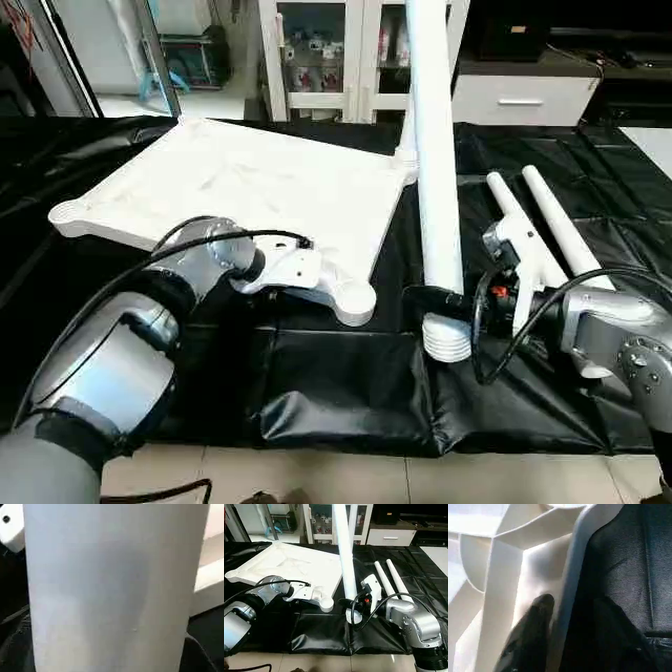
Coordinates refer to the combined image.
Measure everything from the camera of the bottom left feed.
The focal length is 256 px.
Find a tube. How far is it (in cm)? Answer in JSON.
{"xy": [116, 598], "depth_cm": 5.4}
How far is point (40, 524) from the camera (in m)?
0.06
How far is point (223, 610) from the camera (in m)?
0.21
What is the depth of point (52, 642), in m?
0.06
